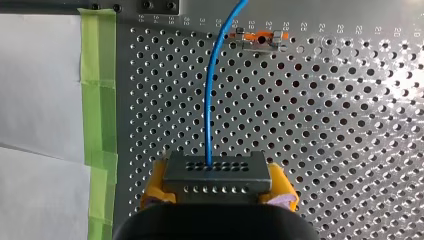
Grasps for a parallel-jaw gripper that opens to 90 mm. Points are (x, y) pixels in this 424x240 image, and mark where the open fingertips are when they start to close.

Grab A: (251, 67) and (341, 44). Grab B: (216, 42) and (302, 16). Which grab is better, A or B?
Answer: B

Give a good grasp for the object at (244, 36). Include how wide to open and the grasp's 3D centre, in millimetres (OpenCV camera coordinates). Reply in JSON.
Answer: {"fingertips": [[257, 64], [259, 20]], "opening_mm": 37, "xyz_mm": [40, -75, 263]}

